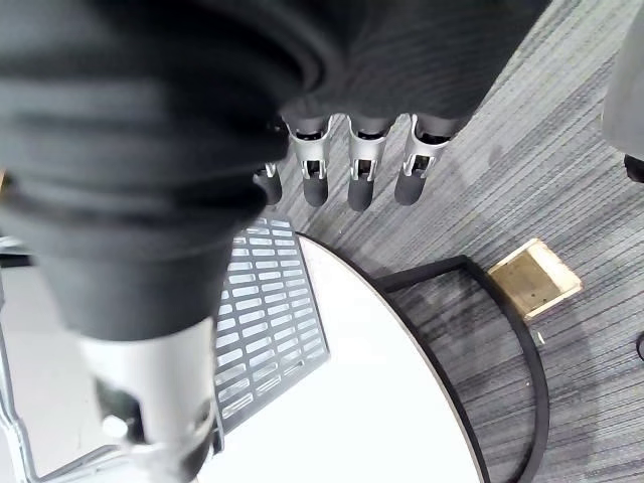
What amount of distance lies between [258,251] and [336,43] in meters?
0.31

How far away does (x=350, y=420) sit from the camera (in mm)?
346

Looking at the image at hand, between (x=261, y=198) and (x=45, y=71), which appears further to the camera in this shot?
(x=261, y=198)

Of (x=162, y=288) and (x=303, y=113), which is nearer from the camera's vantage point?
(x=162, y=288)

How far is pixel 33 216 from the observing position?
0.05m

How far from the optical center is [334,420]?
14.19 inches

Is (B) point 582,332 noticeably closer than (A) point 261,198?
No

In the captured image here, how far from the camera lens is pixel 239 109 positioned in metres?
0.06

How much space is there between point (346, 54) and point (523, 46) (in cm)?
63.8

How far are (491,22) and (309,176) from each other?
0.13 meters

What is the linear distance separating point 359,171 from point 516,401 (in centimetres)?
61.7

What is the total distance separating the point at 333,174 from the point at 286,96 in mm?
736

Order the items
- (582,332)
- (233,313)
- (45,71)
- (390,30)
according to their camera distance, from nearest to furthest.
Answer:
(45,71), (390,30), (233,313), (582,332)

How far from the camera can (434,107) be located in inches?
3.44

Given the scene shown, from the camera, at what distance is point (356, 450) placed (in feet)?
1.13

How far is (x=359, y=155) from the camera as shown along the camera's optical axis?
165 mm

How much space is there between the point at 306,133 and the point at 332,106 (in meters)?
0.06

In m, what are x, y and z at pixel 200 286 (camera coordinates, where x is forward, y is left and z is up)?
(0.062, 0.023, -0.007)

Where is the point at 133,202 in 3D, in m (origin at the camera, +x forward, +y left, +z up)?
(0.050, 0.030, 0.008)

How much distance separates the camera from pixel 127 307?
5.5 cm

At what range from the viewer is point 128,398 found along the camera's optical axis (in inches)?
2.39

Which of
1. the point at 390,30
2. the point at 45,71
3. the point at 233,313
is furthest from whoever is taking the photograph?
the point at 233,313

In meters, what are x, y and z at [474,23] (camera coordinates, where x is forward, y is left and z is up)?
(0.064, -0.034, 0.049)
